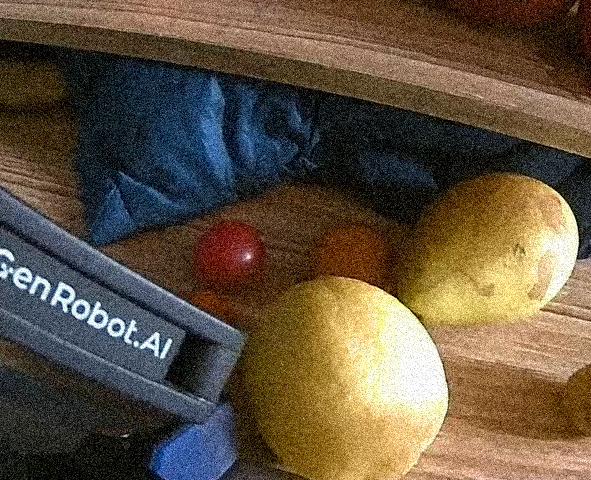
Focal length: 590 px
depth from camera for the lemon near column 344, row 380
From the lens, the lemon near column 344, row 380 is about 0.140 metres away.

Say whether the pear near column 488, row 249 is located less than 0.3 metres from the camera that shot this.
Yep.

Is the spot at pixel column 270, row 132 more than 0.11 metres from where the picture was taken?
Yep.

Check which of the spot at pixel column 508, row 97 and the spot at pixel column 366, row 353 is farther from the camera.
Comparing how far the spot at pixel column 508, row 97 and the spot at pixel column 366, row 353 are from the camera, the farther is the spot at pixel column 508, row 97.

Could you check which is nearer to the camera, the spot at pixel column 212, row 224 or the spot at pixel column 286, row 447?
Between the spot at pixel column 212, row 224 and the spot at pixel column 286, row 447, the one that comes first in depth is the spot at pixel column 286, row 447.

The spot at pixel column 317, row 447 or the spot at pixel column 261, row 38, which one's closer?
Comparing how far the spot at pixel column 261, row 38 and the spot at pixel column 317, row 447 are from the camera, the nearer is the spot at pixel column 317, row 447.

